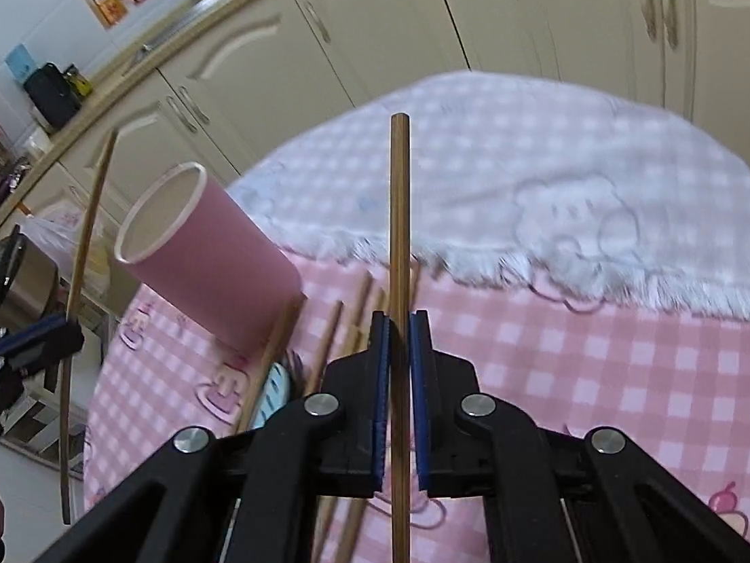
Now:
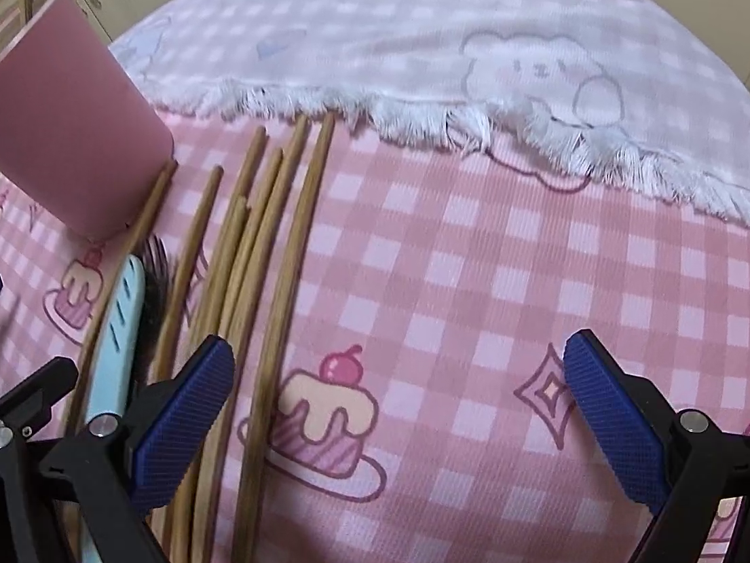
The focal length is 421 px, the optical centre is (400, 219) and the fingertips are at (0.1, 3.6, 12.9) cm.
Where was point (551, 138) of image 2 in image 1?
[573, 274]
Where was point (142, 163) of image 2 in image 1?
[276, 294]
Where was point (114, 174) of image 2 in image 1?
[256, 303]
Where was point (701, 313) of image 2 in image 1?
[690, 396]
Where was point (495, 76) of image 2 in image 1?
[537, 222]
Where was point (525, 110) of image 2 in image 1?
[550, 256]
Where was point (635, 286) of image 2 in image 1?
[634, 380]
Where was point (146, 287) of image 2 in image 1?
[290, 386]
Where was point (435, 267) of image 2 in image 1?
[488, 374]
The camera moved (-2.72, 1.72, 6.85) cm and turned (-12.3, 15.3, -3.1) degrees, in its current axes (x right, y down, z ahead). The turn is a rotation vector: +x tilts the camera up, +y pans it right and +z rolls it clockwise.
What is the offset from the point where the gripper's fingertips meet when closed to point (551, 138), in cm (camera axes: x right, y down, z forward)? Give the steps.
Same point in image 1: (573, 274)
Lens distortion: small
With the camera's turn undone = (573, 274) rotated by (12.3, -15.3, 3.1) degrees = (450, 188)
Shift in x = 450 - 551 = -101 px
Pixels from centre = 450 - 400 = 50 px
Depth = (focal length · move right - pixels from centre · move ahead) / shift = (421 · (-2.72) - 50 · 6.85) / (-101) = (-1145.12 - 342.5) / (-101) = -1487.62 / (-101) = 14.7 cm
Right of the camera ≈ 5.6 cm
Down from the camera ≈ -3.0 cm
From the fingertips = (right, down, depth) - fingertips = (5.6, -3.0, 14.7) - (0.1, 3.6, 12.9) = (5.5, -6.6, 1.8) cm
Is that point where the fingertips would close? no
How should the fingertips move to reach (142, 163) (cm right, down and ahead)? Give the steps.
Same point in image 1: (276, 294)
Lens distortion: too large to triangulate
Depth by eye ≈ 17.3 cm
Right of the camera ≈ -12.4 cm
Down from the camera ≈ -2.7 cm
From the fingertips = (right, down, depth) - fingertips = (-12.4, -2.7, 17.3) - (0.1, 3.6, 12.9) = (-12.5, -6.3, 4.4) cm
Is that point where the fingertips would close? no
